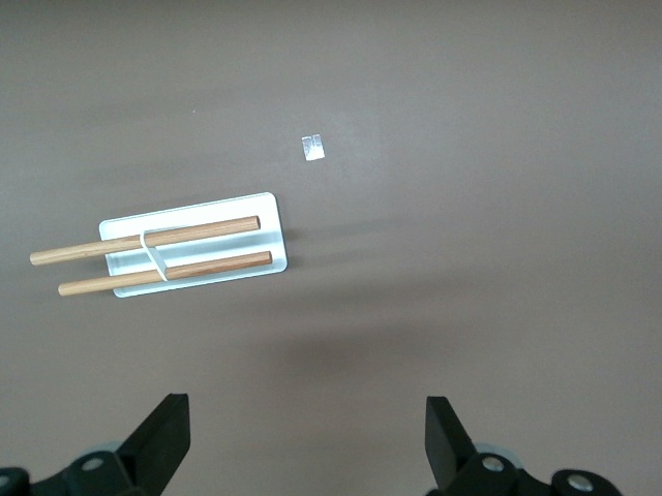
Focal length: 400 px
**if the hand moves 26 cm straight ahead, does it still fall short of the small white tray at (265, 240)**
Yes.

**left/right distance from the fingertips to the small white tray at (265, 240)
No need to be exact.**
3 in to the left.

